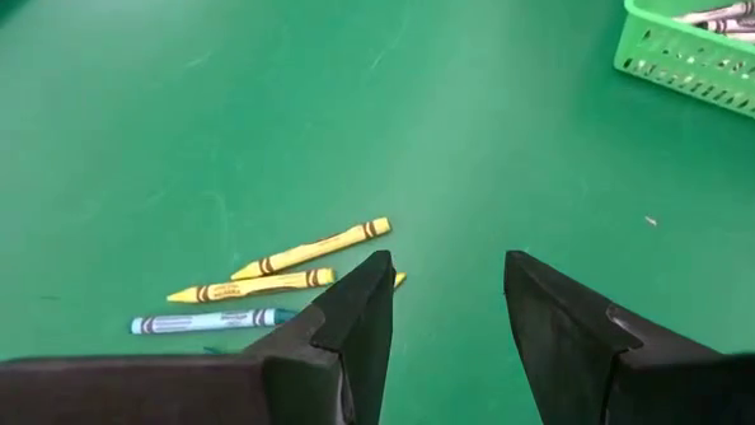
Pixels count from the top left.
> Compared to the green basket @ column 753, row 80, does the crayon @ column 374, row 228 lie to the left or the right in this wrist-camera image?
left
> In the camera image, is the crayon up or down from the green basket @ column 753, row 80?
down
